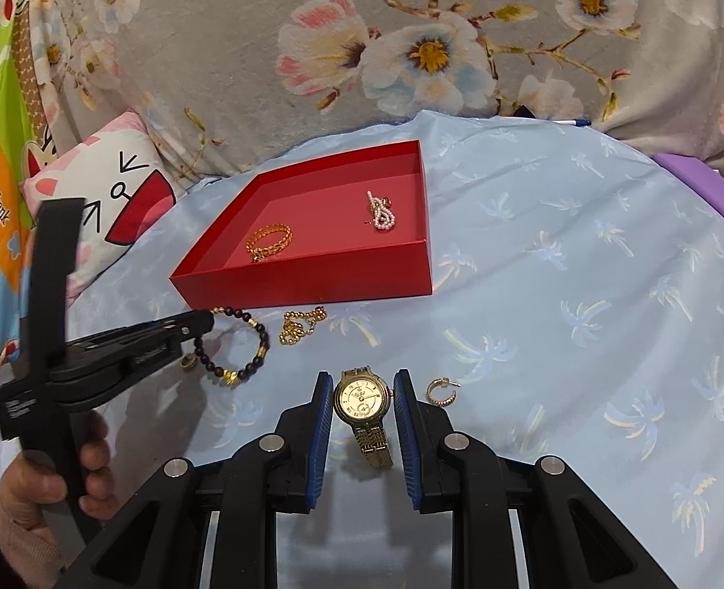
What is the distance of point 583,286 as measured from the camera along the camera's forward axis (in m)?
0.206

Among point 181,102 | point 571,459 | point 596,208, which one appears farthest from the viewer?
point 181,102

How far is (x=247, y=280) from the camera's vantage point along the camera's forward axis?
254mm

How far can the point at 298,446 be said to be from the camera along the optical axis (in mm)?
79

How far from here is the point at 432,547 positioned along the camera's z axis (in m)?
0.113

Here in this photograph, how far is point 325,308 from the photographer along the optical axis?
0.257 meters

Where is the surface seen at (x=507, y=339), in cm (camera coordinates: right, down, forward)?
(9.6, 2.9, 19.3)

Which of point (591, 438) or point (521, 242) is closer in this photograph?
point (591, 438)

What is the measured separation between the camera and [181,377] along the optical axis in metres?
0.236

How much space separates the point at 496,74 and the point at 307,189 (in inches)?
14.78

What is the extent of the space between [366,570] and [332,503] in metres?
0.042

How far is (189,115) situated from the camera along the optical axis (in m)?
0.525

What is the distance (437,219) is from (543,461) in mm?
279

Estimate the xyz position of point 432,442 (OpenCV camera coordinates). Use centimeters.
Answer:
(1.9, 4.0, 7.9)

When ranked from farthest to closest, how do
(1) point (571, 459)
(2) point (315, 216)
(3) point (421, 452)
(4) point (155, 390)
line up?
(2) point (315, 216) → (4) point (155, 390) → (1) point (571, 459) → (3) point (421, 452)

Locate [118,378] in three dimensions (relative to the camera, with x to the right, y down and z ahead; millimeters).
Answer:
(-115, 39, 114)

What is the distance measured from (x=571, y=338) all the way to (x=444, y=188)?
24.2 cm

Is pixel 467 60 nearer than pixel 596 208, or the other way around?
pixel 596 208

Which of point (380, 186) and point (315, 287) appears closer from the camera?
point (315, 287)

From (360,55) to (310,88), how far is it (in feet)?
0.363

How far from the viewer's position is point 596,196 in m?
0.289

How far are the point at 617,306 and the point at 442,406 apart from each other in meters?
0.156

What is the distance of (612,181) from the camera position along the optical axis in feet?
0.996
